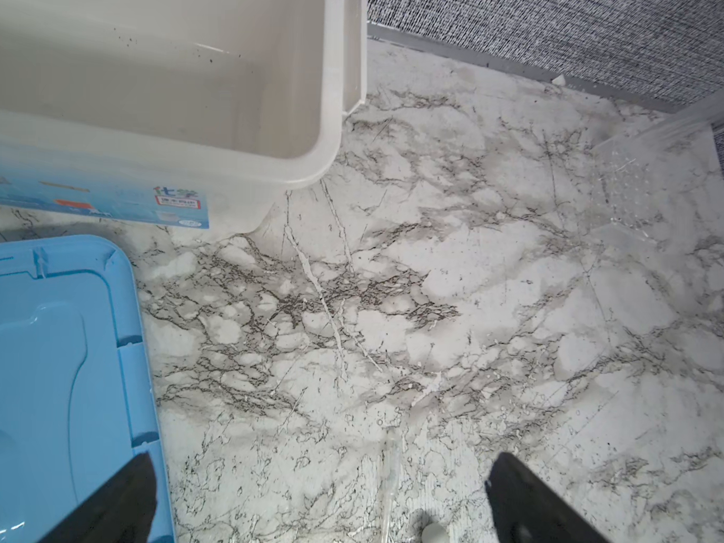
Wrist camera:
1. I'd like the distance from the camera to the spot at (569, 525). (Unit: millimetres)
74mm
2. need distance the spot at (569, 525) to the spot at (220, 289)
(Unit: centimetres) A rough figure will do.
30cm
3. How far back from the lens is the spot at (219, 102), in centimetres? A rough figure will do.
35cm
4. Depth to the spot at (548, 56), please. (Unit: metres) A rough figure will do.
0.57m
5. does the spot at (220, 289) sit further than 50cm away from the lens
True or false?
false
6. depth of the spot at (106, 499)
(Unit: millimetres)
68mm
